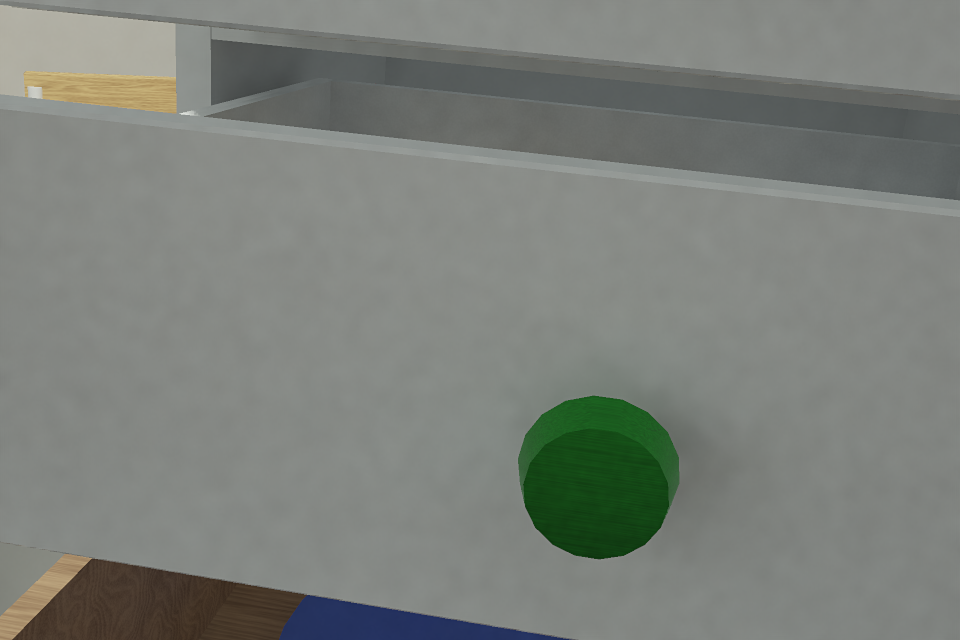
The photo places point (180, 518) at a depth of 21.2 cm.
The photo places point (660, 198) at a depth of 17.5 cm.
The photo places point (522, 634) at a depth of 38.2 cm.
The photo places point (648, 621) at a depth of 20.2 cm.
